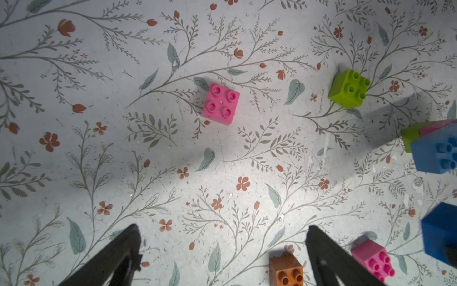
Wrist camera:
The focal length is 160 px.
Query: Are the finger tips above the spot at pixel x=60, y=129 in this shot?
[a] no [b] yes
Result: a
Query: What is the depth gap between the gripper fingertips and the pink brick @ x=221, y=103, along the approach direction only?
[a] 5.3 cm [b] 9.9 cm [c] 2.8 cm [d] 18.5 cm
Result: b
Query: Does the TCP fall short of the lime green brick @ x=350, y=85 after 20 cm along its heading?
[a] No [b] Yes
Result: a
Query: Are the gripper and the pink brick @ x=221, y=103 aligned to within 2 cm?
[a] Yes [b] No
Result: b
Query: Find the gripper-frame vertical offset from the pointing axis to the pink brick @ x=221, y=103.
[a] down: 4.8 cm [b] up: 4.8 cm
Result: b
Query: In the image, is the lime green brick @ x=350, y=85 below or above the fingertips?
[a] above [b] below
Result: a
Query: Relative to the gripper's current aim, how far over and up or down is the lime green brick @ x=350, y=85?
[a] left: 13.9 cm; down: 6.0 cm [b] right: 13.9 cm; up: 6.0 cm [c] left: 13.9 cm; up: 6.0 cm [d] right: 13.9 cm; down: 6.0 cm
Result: b
